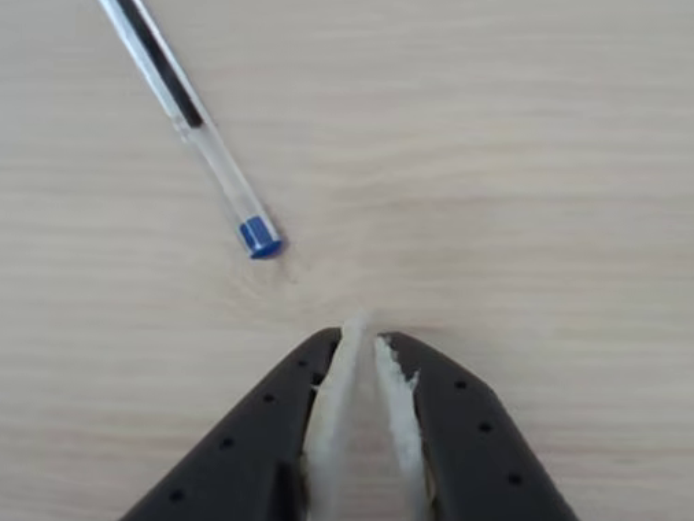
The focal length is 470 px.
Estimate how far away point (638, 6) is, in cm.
12.5
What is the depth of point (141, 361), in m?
0.13
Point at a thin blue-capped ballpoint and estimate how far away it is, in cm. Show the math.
Location: (180, 104)
Endpoints: (162, 106), (193, 88)
Span in the image = √((193 - 162)² + (106 - 88)²) = 36 px
Real span ≈ 1.0 cm
Depth = focal length · real span / span in the image = 470 · 1.0 / 36 = 13.1 cm
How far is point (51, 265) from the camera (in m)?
0.14
